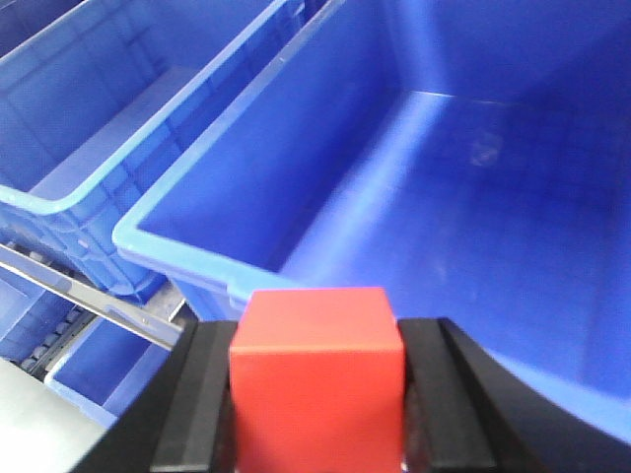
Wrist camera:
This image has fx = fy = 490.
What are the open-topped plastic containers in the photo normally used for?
Storing and sorting items
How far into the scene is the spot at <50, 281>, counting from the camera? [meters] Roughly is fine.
0.57 meters
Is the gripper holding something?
Yes, the gripper is holding a red block.
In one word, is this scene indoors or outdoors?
Indoors
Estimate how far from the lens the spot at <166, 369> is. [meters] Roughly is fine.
0.10 meters
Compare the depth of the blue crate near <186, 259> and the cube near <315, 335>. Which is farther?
The blue crate
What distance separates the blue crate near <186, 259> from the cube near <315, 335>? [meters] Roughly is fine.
0.24 meters
